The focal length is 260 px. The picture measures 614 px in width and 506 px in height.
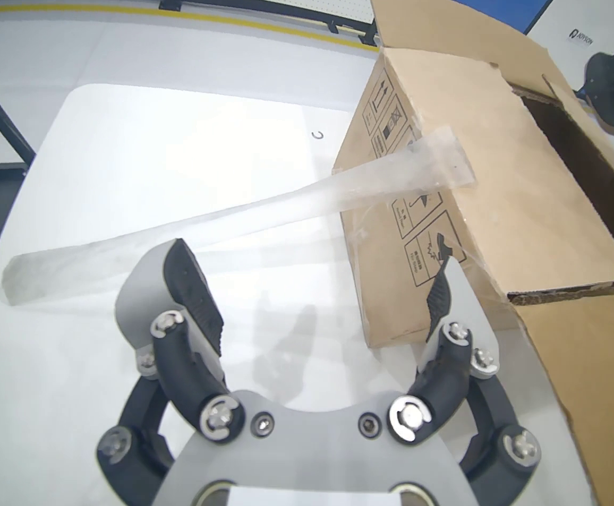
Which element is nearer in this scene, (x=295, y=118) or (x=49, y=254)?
(x=49, y=254)

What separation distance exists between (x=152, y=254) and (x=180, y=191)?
22.9 centimetres

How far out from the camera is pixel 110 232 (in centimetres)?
25.5

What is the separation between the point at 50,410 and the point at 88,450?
4.3 cm

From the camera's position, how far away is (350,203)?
15.9cm

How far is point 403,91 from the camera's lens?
18.1 cm

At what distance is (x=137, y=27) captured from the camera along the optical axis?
1.448m

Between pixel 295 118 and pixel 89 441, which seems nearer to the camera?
pixel 89 441

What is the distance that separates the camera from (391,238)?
206 mm

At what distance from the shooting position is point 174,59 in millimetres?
1381

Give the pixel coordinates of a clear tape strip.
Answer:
(237,216)

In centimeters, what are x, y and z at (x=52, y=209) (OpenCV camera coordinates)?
(-26.1, -4.4, 25.1)

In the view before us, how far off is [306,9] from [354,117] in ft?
7.555

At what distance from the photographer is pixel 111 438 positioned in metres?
0.065

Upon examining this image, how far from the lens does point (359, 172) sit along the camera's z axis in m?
0.159

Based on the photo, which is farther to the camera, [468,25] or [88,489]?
[468,25]

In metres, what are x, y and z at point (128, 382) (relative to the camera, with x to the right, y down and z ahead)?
(-0.144, 0.105, 0.203)

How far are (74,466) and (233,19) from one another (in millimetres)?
2450
